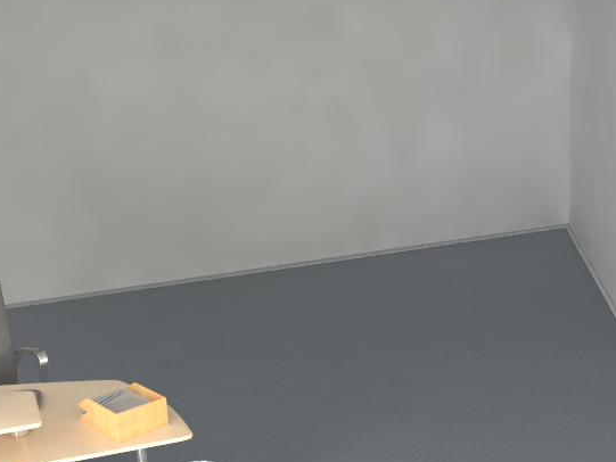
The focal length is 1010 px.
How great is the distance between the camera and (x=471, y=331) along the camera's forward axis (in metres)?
6.98

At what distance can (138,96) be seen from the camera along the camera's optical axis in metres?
8.05

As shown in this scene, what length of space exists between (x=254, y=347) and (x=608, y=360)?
2269mm

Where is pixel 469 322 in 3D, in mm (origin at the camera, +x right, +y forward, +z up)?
(1128, 7164, -643)

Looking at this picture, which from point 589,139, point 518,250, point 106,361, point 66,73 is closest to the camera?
point 106,361

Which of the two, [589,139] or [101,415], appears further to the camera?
[589,139]

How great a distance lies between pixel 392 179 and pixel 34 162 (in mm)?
3110

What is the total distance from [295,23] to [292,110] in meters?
0.72

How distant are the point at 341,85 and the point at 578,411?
3923 mm

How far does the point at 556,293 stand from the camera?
773 cm

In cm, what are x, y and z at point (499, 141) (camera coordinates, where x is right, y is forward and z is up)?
(172, 928, 81)

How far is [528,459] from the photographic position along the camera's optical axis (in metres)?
5.11

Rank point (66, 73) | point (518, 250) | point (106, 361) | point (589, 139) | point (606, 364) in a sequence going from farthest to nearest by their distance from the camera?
point (518, 250)
point (589, 139)
point (66, 73)
point (106, 361)
point (606, 364)

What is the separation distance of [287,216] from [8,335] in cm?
409

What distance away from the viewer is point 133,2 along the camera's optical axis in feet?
25.9

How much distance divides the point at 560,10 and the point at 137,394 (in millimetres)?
6520

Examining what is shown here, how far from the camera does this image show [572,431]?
17.7 ft

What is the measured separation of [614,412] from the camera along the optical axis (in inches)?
221

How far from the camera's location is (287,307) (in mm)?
7683

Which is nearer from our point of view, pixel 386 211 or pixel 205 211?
pixel 205 211

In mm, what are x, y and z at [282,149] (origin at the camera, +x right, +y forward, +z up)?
(-216, 8572, 689)

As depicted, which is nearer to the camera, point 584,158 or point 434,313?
point 434,313

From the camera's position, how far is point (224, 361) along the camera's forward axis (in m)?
6.62
